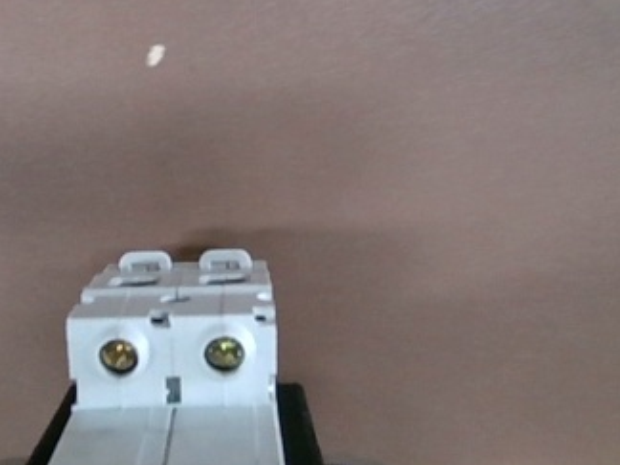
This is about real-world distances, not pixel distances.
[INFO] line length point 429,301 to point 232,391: 70 mm
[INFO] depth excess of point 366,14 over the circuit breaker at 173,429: 43 mm
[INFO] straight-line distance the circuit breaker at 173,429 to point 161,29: 90 mm
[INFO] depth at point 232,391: 130 mm
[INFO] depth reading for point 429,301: 185 mm
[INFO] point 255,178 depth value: 175 mm
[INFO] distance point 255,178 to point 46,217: 52 mm
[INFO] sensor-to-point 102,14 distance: 164 mm
